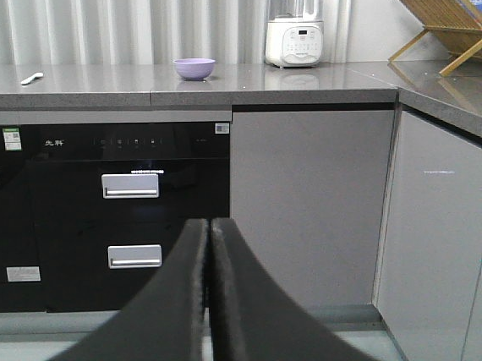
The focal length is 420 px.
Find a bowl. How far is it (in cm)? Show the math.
Pixel: (194, 68)
Endpoints: (176, 69), (213, 69)
Size in the image = 213 - 176 = 37 px
Actual size ~ 11.5 cm
Depth = focal length * actual size / size in the image = 420 * 11.5 / 37 = 130.5 cm
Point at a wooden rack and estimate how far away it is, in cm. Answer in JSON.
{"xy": [440, 16], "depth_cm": 144.7}
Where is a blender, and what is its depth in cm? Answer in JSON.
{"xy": [296, 16], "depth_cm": 156.3}
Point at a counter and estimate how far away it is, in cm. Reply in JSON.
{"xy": [279, 95], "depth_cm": 114.4}
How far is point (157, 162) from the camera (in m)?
1.209
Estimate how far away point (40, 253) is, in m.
1.288
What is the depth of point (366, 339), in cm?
136.2
